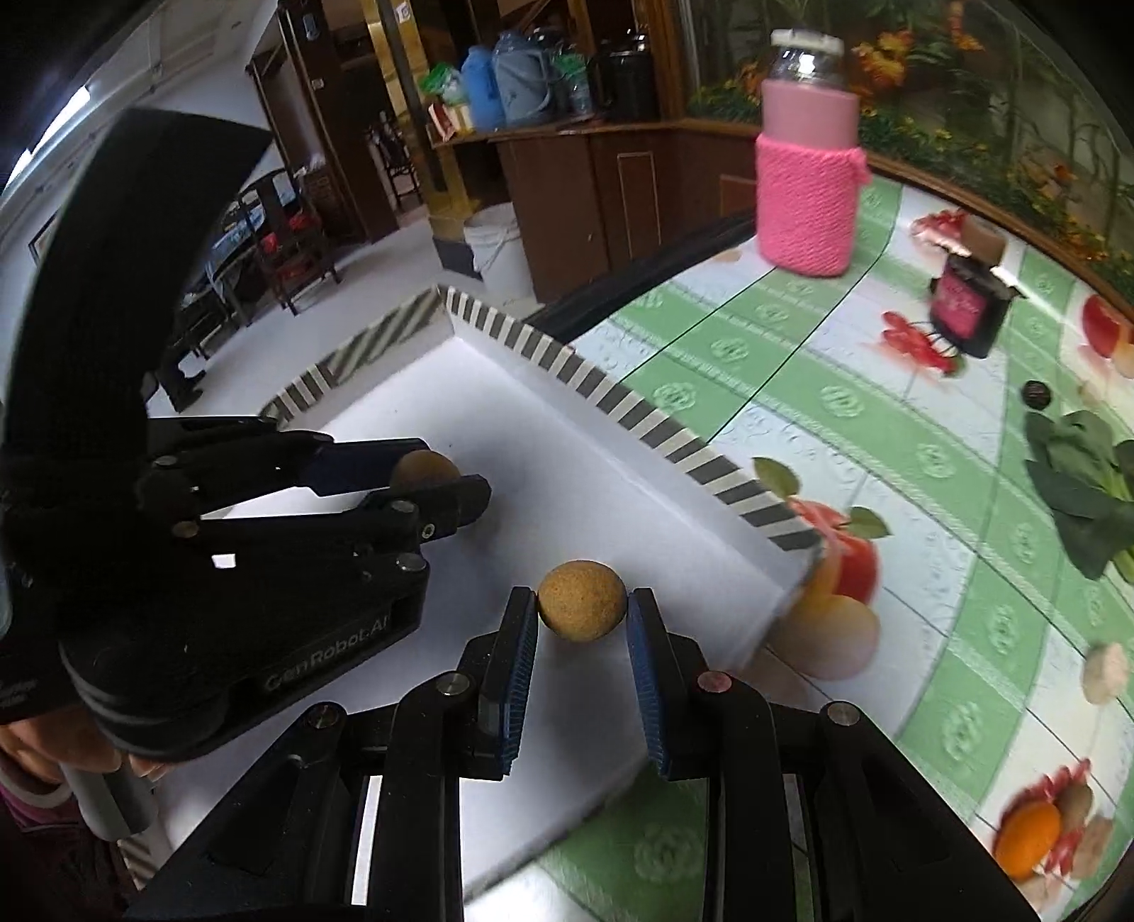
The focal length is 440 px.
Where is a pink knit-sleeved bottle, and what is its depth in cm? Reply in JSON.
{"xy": [813, 171], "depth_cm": 19.1}
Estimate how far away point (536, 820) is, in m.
0.11
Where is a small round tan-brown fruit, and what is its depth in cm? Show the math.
Position in the image: (580, 596)
Edges: (581, 560), (581, 642)
Apparent size = 642 − 560 = 82 px
Physical size ≈ 2.3 cm
Depth = focal length × physical size / apparent size = 440 × 2.3 / 82 = 12.3 cm
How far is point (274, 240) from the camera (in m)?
1.92
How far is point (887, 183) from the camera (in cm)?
25.8
